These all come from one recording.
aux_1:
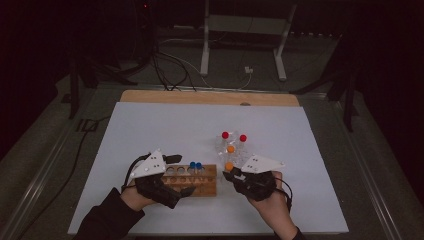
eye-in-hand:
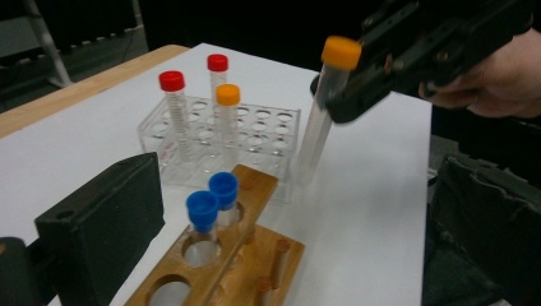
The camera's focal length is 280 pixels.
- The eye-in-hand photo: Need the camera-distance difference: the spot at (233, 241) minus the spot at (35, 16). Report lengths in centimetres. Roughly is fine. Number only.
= -120
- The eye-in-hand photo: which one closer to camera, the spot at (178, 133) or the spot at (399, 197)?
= spot at (178, 133)
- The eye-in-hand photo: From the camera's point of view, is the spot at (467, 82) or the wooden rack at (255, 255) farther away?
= wooden rack at (255, 255)
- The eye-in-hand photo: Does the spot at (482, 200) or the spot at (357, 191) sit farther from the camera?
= spot at (357, 191)
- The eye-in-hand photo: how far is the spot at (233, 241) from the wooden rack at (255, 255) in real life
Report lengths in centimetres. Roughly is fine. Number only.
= 8
